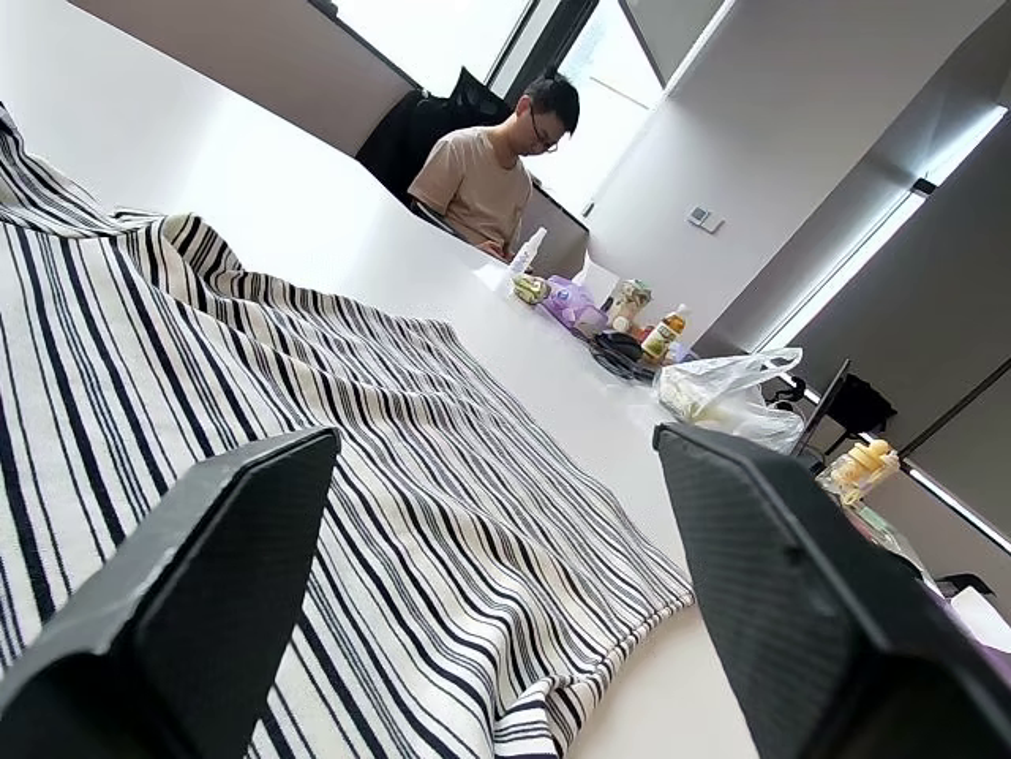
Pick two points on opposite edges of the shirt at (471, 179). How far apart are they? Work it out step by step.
True size ~ 40.6 cm
Opposite edges: (434, 149), (520, 218)
Size in the image = sqrt((520 - 434)**2 + (218 - 149)**2) = 110 px
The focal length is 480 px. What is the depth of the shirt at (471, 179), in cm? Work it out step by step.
Distance from the camera = focal length * true size / size in the image = 480 * 40.6 / 110 = 177.2 cm
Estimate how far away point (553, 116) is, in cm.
150.9
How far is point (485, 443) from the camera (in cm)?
32.8
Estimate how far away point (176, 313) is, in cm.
22.8
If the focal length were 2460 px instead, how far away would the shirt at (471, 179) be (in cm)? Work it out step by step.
Distance from the camera = focal length * true size / size in the image = 2460 * 40.6 / 110 = 908.0 cm
